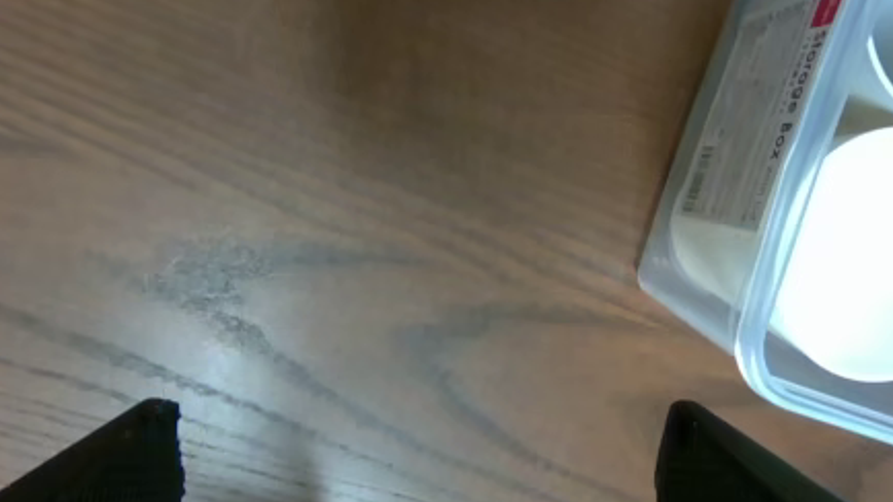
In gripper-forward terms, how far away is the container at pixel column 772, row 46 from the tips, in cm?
about 15.4 cm

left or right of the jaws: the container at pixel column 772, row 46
right

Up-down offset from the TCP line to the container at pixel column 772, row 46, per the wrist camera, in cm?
up: 2.1 cm

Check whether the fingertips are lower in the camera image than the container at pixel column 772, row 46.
yes

